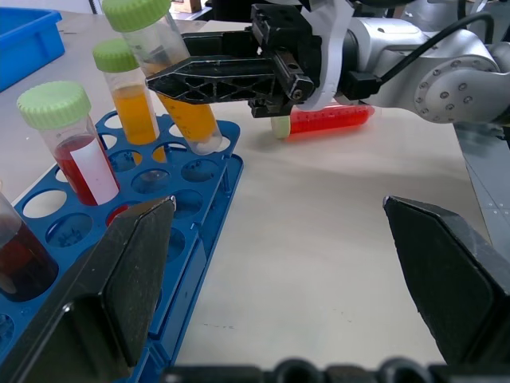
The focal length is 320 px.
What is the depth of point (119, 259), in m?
0.064
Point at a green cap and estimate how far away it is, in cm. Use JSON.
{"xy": [52, 105], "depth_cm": 16.0}
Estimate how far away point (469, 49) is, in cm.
20.9
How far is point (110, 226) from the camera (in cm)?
7.3
